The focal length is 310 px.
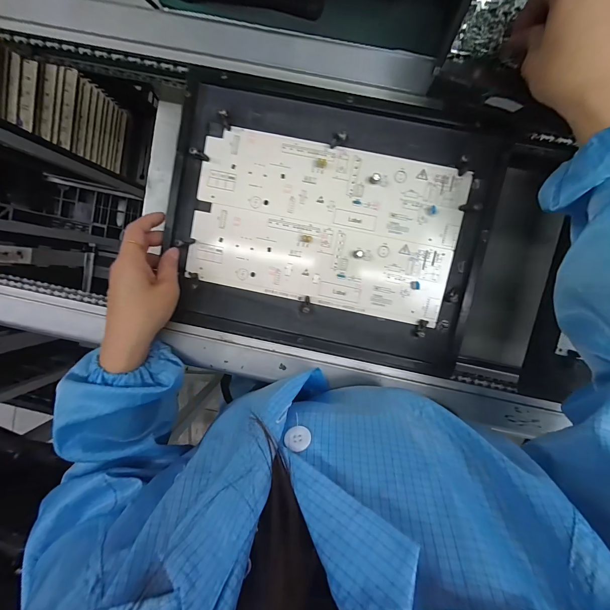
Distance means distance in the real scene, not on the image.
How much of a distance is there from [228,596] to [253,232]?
30.6 cm

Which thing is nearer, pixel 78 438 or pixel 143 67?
pixel 78 438

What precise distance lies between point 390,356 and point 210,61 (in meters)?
0.371

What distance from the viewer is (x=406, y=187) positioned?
0.342 meters

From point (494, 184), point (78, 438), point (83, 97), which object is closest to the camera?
point (78, 438)

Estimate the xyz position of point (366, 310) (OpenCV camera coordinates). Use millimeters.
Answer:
(70, 7, 360)

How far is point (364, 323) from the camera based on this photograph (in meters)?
0.362

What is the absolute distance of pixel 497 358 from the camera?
457 millimetres

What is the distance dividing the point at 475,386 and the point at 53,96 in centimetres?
92.8

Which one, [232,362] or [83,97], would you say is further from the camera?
[83,97]

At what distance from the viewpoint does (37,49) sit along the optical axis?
0.359 metres

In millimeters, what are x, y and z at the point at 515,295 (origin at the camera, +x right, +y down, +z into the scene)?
(301, -13, 445)

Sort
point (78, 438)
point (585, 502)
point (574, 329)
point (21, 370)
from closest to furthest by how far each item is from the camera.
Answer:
point (585, 502) < point (574, 329) < point (78, 438) < point (21, 370)

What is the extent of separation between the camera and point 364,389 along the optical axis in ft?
0.985

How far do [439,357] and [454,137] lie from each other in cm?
24.3

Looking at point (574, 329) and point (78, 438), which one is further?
point (78, 438)

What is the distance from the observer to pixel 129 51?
0.338 m

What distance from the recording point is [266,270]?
36.1 cm

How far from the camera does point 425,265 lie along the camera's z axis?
0.350m

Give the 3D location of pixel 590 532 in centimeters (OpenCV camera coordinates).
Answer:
(14.7, 11.7, 16.1)

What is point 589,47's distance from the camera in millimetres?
210

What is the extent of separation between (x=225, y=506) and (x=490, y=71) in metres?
0.444

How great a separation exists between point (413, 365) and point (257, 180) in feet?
0.902
